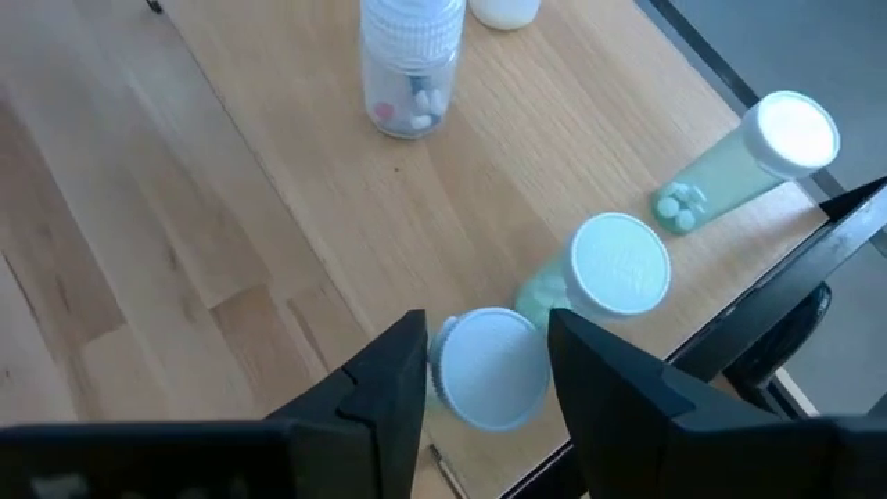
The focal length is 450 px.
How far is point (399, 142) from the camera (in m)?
0.182
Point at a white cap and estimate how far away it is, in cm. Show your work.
Location: (488, 354)
Opposite edges: (489, 308), (489, 430)
Span in the image = 430 - 308 = 122 px
True span ≈ 2.6 cm
Distance from the camera = focal length · true span / span in the image = 450 · 2.6 / 122 = 9.6 cm
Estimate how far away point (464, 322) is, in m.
0.098
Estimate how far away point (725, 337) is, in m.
0.140
